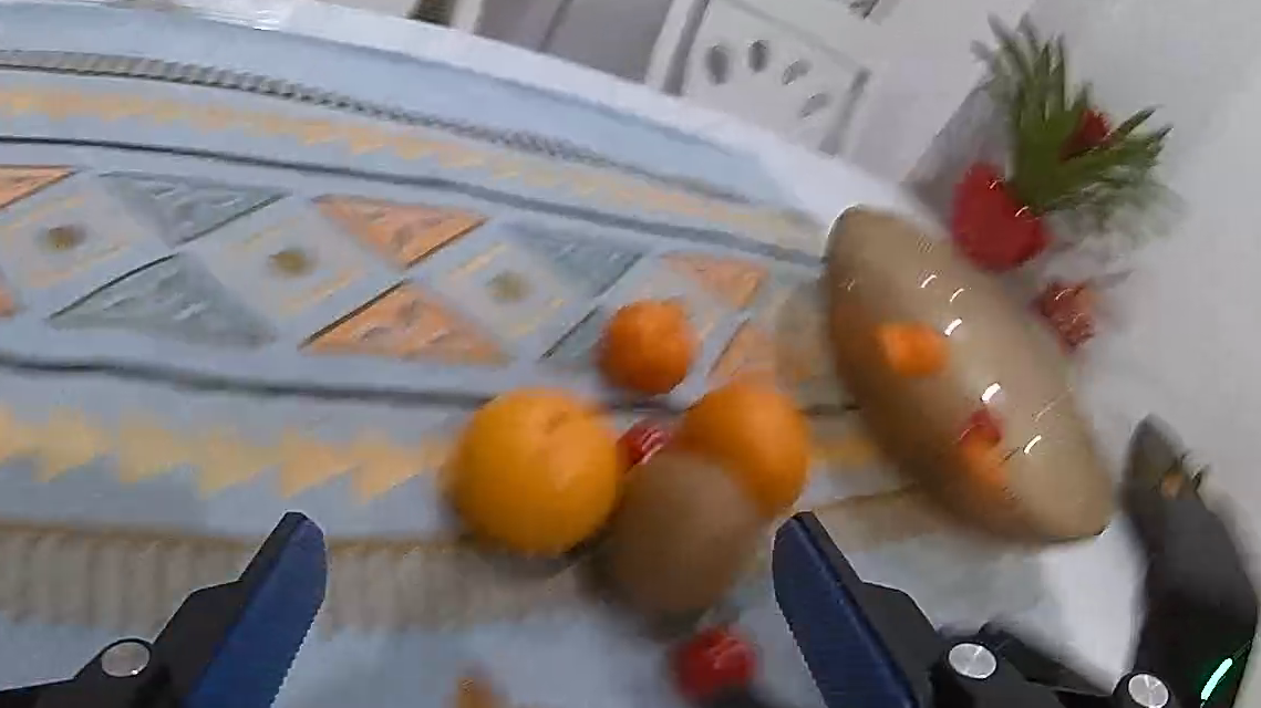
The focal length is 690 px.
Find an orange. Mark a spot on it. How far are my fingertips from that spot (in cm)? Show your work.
Where the fingertips would meet: at (545, 522), depth ≈ 13.1 cm
Orange: at (535, 471), depth ≈ 20.7 cm
Ahead = object depth - fingertip depth = 20.7 - 13.1 = 7.6 cm
Right of the fingertips ≈ -0.3 cm
Down from the fingertips ≈ 0.4 cm
Straight-line distance = sqrt(ahead^2 + right^2 + down^2) = sqrt(7.6^2 + (-0.3)^2 + 0.4^2) = 7.6 cm
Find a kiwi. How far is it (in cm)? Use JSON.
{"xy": [683, 535], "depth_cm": 20.7}
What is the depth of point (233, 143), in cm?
30.1
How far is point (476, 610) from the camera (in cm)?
21.0
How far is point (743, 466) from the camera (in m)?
0.251
